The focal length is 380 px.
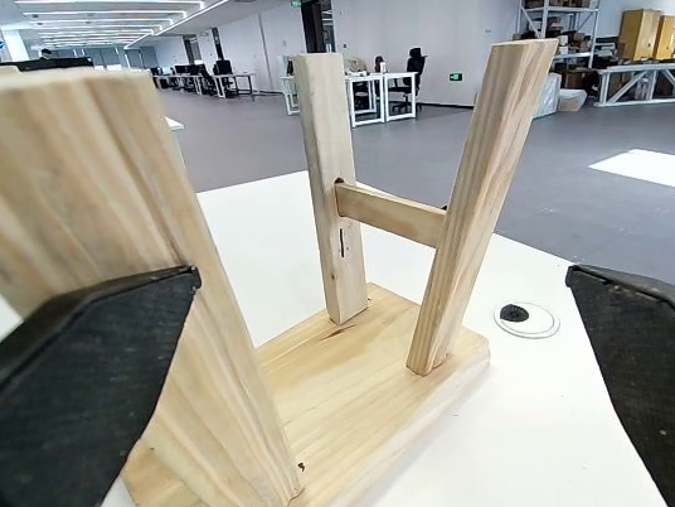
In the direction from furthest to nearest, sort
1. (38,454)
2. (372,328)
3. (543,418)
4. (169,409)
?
(372,328), (543,418), (169,409), (38,454)

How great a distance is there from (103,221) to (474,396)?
272 mm

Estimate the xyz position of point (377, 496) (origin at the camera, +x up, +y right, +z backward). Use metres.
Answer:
(-0.146, 0.024, -0.228)

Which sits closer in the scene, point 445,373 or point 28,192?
point 28,192

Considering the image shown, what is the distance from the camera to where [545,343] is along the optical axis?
322 mm

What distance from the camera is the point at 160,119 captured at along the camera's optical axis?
0.098 metres

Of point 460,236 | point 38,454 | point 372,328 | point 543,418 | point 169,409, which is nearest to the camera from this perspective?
point 38,454

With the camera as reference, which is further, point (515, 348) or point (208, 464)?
point (515, 348)

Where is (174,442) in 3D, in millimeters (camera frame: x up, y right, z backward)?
(-68, -58, -145)

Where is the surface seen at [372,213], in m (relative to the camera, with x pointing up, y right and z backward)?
(0.027, 0.024, -0.260)

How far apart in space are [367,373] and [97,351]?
23.6 cm

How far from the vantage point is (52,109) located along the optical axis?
84 millimetres

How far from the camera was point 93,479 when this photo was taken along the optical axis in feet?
0.223

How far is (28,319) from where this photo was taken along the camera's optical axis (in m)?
0.066

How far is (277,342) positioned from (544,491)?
0.217 meters

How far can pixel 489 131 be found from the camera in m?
0.170

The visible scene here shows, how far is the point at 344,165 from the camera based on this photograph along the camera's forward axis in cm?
27.9

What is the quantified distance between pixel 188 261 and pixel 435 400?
21.2cm

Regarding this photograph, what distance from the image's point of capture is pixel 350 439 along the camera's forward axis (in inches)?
9.26

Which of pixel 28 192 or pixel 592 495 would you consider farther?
pixel 592 495

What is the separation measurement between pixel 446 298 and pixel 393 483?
0.119 m

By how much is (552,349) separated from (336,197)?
0.742 feet

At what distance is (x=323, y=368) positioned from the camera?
0.965ft
